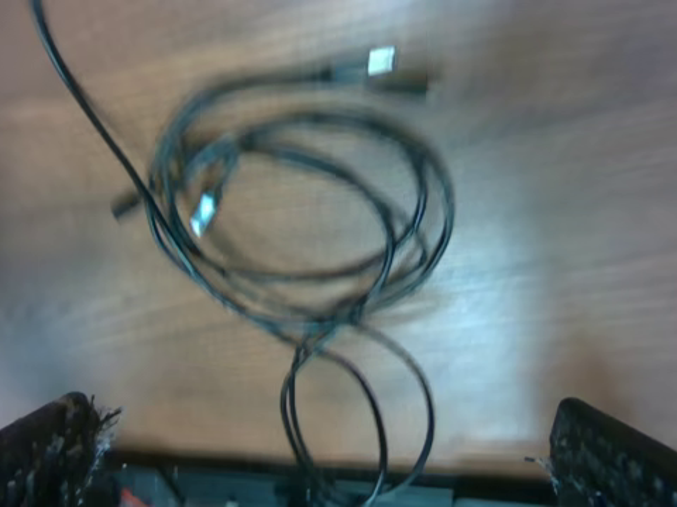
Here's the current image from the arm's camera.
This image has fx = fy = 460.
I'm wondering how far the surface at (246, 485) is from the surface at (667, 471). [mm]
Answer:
Looks like 464 mm.
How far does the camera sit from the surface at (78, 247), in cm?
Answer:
It's roughly 36.8 cm from the lens.
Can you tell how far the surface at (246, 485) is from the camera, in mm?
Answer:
I'd estimate 458 mm.
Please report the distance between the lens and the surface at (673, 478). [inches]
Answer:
2.5 in or so.
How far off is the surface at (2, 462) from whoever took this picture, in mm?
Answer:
It's roughly 68 mm from the lens.
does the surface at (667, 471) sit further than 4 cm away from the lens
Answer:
Yes.
